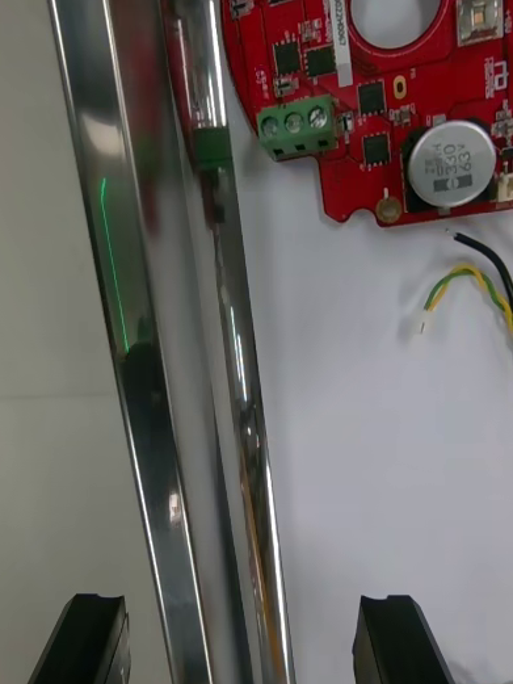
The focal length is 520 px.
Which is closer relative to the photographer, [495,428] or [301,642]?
[495,428]

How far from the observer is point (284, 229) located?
0.128m

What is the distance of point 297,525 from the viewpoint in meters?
0.151

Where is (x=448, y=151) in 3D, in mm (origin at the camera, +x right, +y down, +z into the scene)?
(36, -36, 99)

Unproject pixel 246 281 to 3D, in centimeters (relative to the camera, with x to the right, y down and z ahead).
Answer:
(-0.3, -1.5, 13.1)

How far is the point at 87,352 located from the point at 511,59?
0.119m

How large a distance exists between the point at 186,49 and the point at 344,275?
0.062 meters

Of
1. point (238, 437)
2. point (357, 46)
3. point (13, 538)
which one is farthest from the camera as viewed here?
point (13, 538)

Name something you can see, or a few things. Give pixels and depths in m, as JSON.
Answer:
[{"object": "circuit board", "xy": [374, 84], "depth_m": 0.113}]

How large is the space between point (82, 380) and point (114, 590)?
7.2cm

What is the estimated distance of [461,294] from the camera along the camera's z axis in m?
0.131

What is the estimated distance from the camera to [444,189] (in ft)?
0.332

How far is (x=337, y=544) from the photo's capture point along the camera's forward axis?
0.153 m

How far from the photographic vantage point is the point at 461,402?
0.138 m

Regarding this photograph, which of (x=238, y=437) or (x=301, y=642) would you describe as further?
(x=301, y=642)

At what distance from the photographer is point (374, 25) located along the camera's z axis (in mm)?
114

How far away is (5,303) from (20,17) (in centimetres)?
6.8

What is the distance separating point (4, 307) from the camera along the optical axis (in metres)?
0.138
